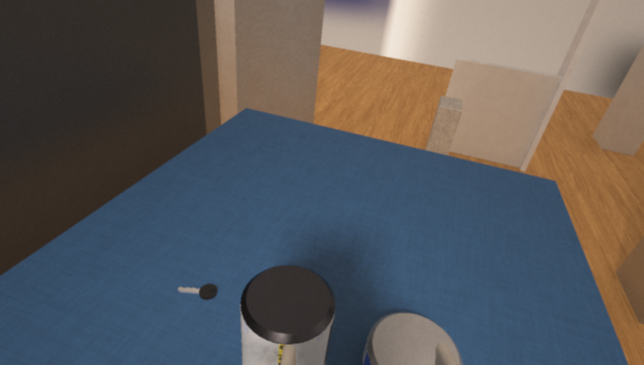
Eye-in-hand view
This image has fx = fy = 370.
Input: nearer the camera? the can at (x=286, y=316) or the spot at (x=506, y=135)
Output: can at (x=286, y=316)
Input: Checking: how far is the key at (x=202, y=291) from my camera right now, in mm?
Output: 393
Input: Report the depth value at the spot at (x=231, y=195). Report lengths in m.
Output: 0.546
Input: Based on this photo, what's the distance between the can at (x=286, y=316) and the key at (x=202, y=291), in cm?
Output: 18.8
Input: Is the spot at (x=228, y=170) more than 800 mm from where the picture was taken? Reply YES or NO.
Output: NO.
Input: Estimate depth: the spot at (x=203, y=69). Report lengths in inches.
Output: 80.4
